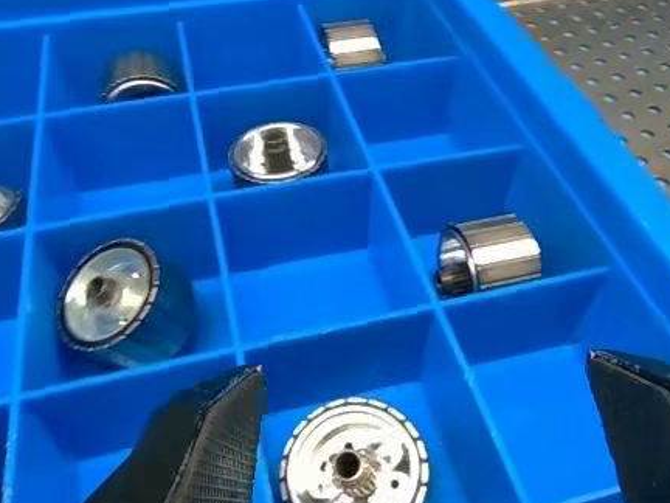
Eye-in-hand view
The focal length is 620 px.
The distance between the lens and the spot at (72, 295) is 19.4 centimeters.
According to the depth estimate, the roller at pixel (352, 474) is 16.5 centimeters from the camera.
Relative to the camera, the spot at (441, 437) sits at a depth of 18.6 centimeters.
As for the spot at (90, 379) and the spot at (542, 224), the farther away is the spot at (542, 224).
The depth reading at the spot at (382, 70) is 24.3 centimeters.
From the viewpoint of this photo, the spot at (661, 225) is 16.0 centimeters away.
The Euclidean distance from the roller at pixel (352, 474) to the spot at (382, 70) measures 15.4 centimeters.
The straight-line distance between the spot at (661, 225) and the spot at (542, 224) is 5.3 centimeters.
